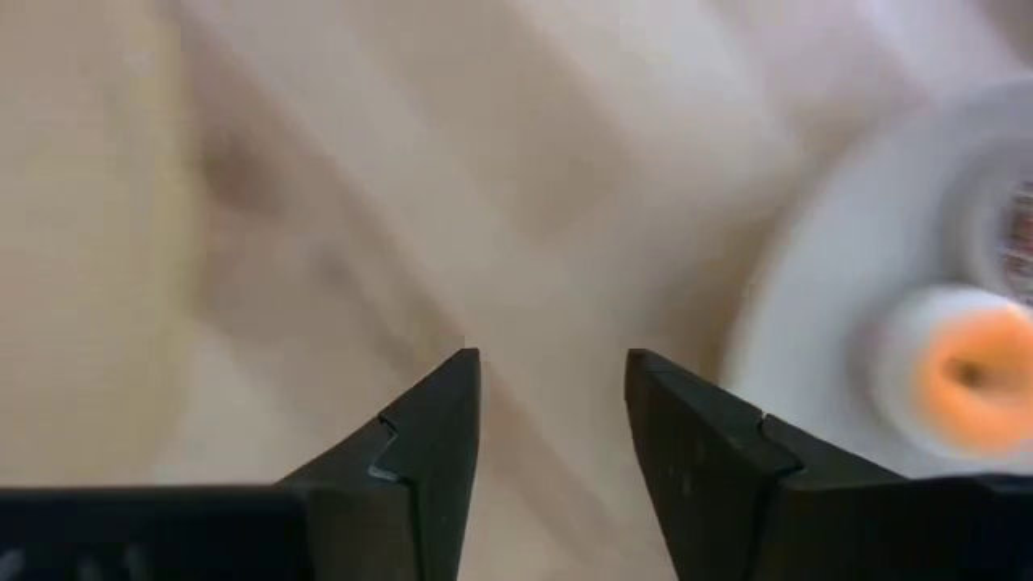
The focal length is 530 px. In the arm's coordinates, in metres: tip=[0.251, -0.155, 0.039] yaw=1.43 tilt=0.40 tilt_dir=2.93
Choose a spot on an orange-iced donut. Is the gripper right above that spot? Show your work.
Orange-iced donut: pixel (956, 372)
Going straight down, the gripper lands at: (546, 355)
Offset right in the image ≈ 0.110 m
Offset up in the image ≈ -0.004 m
Image right, in the arm's axes = (cos(yaw), sin(yaw)) = (cos(1.43), sin(1.43)) = (0.140, 0.990)
Image up, in the arm's axes = (-sin(yaw), cos(yaw)) = (-0.990, 0.140)
Move = offset right × image right + offset up × image up = 0.110 × (0.140, 0.990) + (-0.004) × (-0.990, 0.140) = (0.019, 0.108) m
Target = tip + move = (0.251, -0.155) + (0.019, 0.108) = (0.270, -0.047) m
Distance to move = √(0.019² + 0.108²) = 0.110 m
Lined up (within 0.02 m)? 0.110 ≥ 0.02, so no
